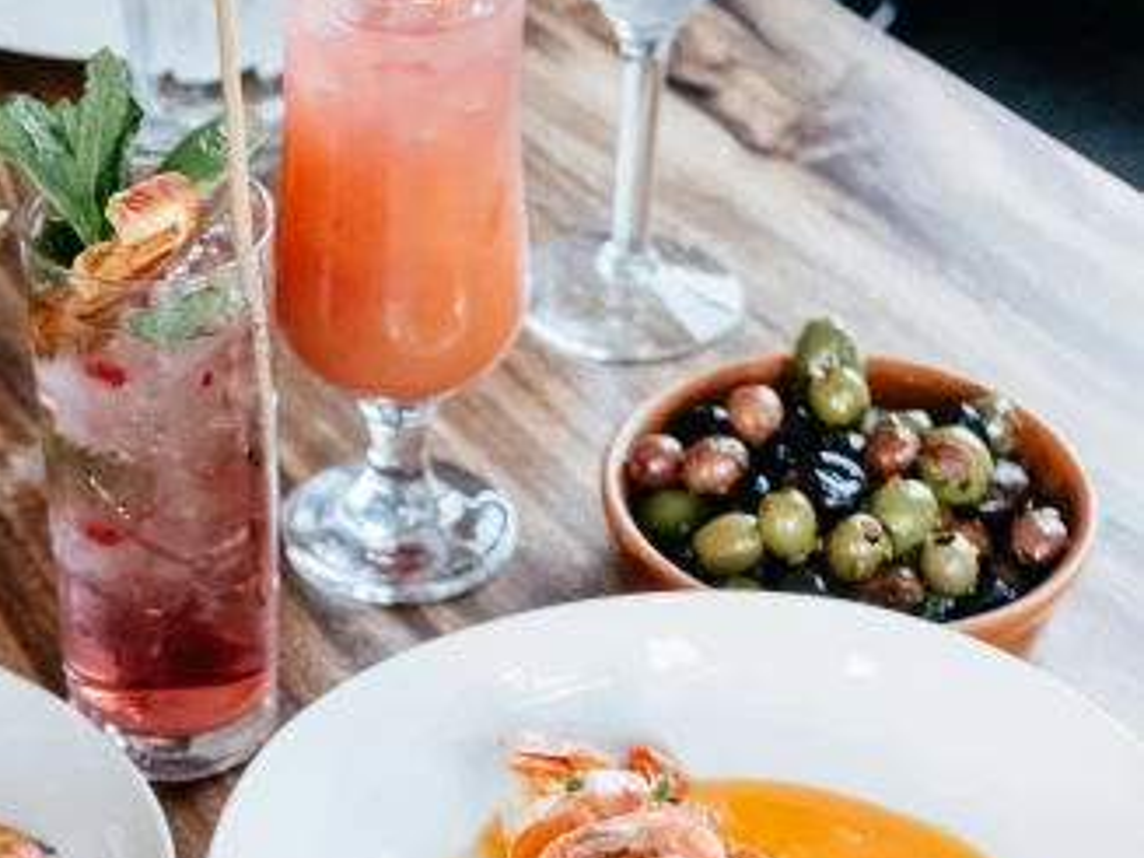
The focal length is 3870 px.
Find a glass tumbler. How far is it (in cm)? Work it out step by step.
Pixel: (162, 495)
Opposite edges: (183, 775), (211, 201)
Size in the image = √((211 - 183)² + (775 - 201)²) = 575 px
Physical size ≈ 13.7 cm
Distance from the camera = focal length · physical size / size in the image = 3870 · 13.7 / 575 = 92.2 cm
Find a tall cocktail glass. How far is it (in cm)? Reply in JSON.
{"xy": [397, 232], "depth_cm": 97.3}
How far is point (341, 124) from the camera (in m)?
0.963
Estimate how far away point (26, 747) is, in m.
0.941
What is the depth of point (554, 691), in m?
0.948
